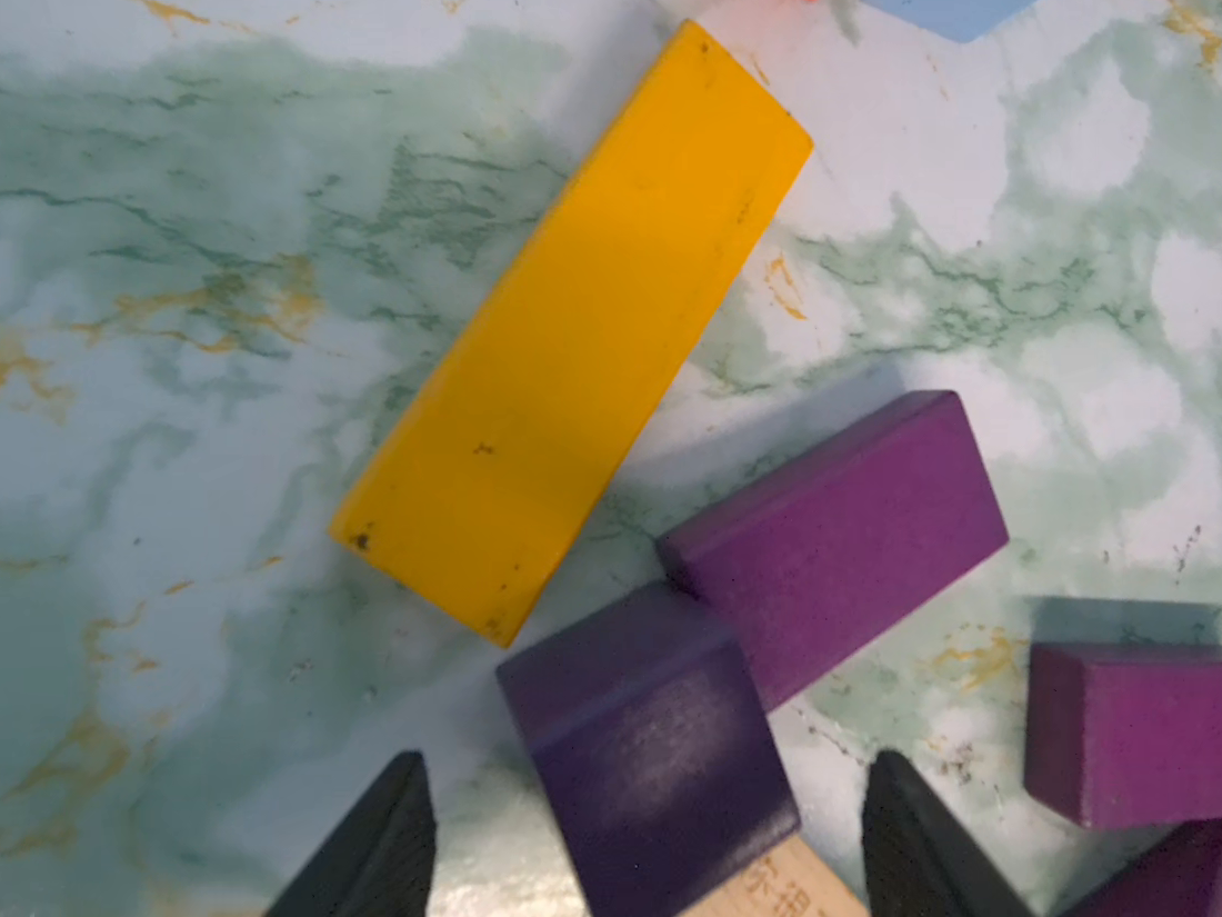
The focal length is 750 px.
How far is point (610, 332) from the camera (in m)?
0.113
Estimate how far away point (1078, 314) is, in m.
0.167
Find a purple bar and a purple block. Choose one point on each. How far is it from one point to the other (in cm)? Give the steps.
Purple bar: at (1158, 727), depth ≈ 15.1 cm
Purple block: at (632, 695), depth ≈ 9.9 cm
Offset in the image plane ≈ 10.9 cm
Depth offset = 15.1 − 9.9 = 5.2 cm
Straight-line distance = √(offset in the image plane² + depth offset²) = √(10.9² + 5.2²) = 12.1 cm
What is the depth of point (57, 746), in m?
0.100
